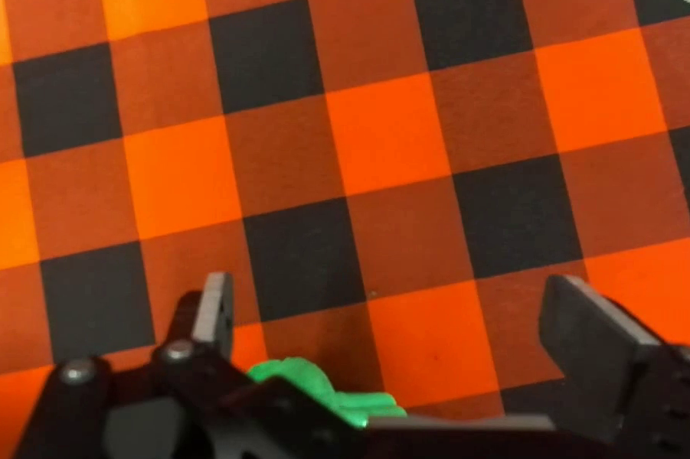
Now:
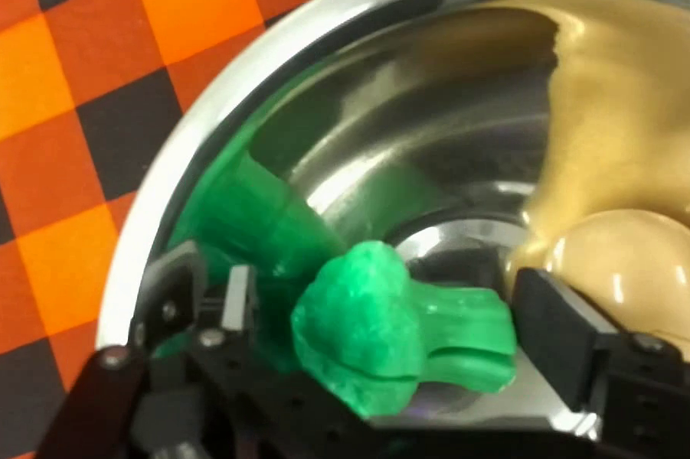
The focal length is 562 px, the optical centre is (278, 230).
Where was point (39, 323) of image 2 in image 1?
out of view
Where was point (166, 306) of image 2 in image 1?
moved
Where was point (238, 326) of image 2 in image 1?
on the gripper
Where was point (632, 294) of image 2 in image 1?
out of view
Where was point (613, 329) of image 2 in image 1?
on the gripper
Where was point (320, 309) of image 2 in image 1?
out of view
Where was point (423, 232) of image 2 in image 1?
out of view
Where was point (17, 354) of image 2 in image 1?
out of view
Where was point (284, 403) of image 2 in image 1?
on the gripper
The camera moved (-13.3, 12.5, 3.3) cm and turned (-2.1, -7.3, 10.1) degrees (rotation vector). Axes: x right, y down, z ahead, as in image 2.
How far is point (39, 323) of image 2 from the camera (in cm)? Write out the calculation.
In image 1: out of view, so can't triangulate
Depth ≈ 23.5 cm
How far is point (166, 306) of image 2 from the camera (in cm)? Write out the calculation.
In image 1: it moved, so can't triangulate
Depth ≈ 13.9 cm
